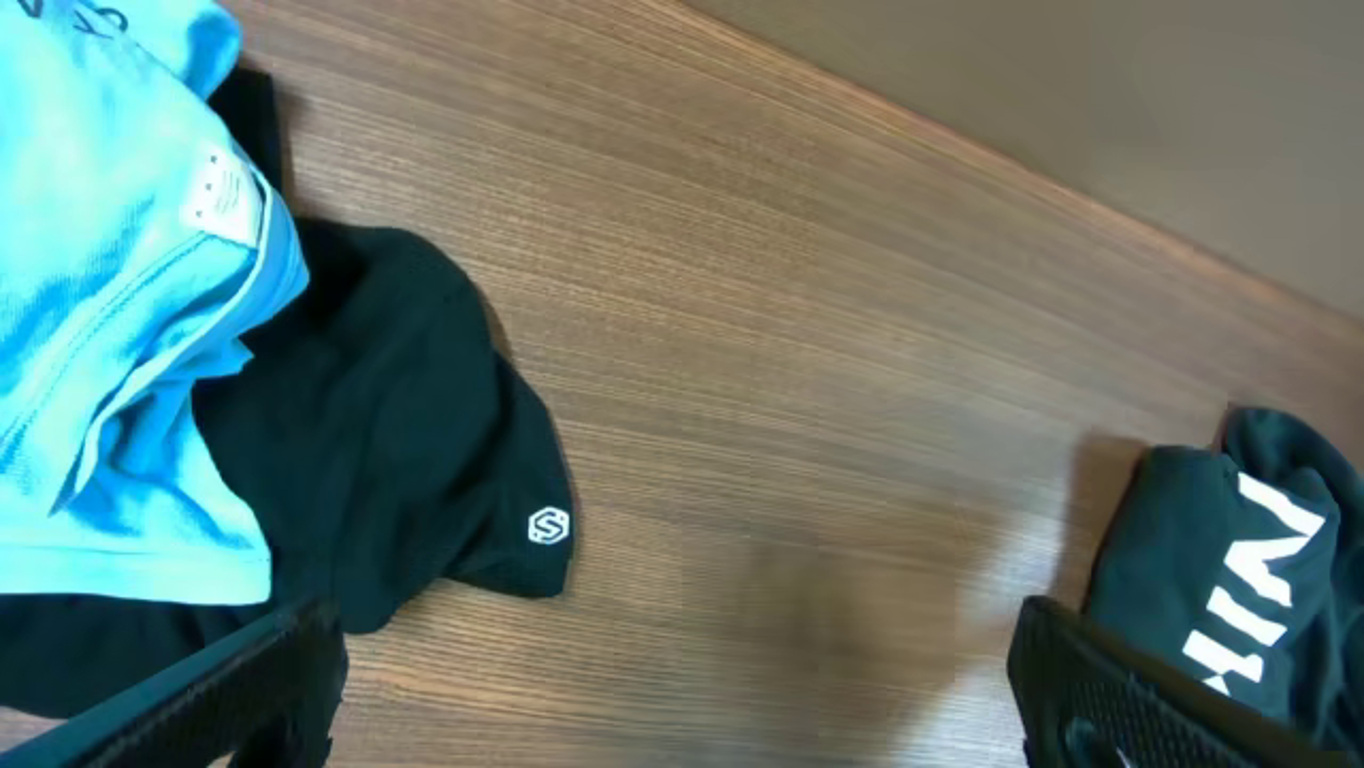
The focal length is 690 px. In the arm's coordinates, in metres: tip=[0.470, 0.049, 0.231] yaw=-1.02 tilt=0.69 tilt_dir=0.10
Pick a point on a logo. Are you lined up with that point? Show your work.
Logo: pixel (550, 519)
Going straight down, the gripper lands at: (510, 534)
Error right in the image ≈ 0.018 m
Error up in the image ≈ 0.007 m
Image right, in the arm's axes = (cos(yaw), sin(yaw)) = (cos(-1.02), sin(-1.02)) = (0.523, -0.852)
Image up, in the arm's axes = (-sin(yaw), cos(yaw)) = (0.852, 0.523)
Move = error right × image right + error up × image up = 0.018 × (0.523, -0.852) + 0.007 × (0.852, 0.523) = (0.015, -0.012) m
Goal = tip + move = (0.470, 0.049) + (0.015, -0.012) = (0.485, 0.037) m
Distance to move = √(0.015² + (-0.012)²) = 0.019 m
Lined up (within 0.02 m)? 0.019 < 0.02, so yes
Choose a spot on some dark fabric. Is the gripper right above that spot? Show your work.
Dark fabric: pixel (376, 427)
Going straight down, the gripper lands at: (510, 534)
Error right in the image ≈ -0.056 m
Error up in the image ≈ 0.044 m
Image right, in the arm's axes = (cos(yaw), sin(yaw)) = (cos(-1.02), sin(-1.02)) = (0.523, -0.852)
Image up, in the arm's axes = (-sin(yaw), cos(yaw)) = (0.852, 0.523)
Move = error right × image right + error up × image up = -0.056 × (0.523, -0.852) + 0.044 × (0.852, 0.523) = (0.008, 0.071) m
Goal = tip + move = (0.470, 0.049) + (0.008, 0.071) = (0.478, 0.120) m
Distance to move = √(0.008² + 0.071²) = 0.071 m
Lined up (within 0.02 m)? 0.071 ≥ 0.02, so no
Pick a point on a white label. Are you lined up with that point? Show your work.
White label: pixel (220, 210)
Going straight down, the gripper lands at: (510, 534)
Error right in the image ≈ -0.103 m
Error up in the image ≈ 0.107 m
Image right, in the arm's axes = (cos(yaw), sin(yaw)) = (cos(-1.02), sin(-1.02)) = (0.523, -0.852)
Image up, in the arm's axes = (-sin(yaw), cos(yaw)) = (0.852, 0.523)
Move = error right × image right + error up × image up = -0.103 × (0.523, -0.852) + 0.107 × (0.852, 0.523) = (0.037, 0.144) m
Goal = tip + move = (0.470, 0.049) + (0.037, 0.144) = (0.507, 0.193) m
Distance to move = √(0.037² + 0.144²) = 0.149 m
Lined up (within 0.02 m)? 0.149 ≥ 0.02, so no
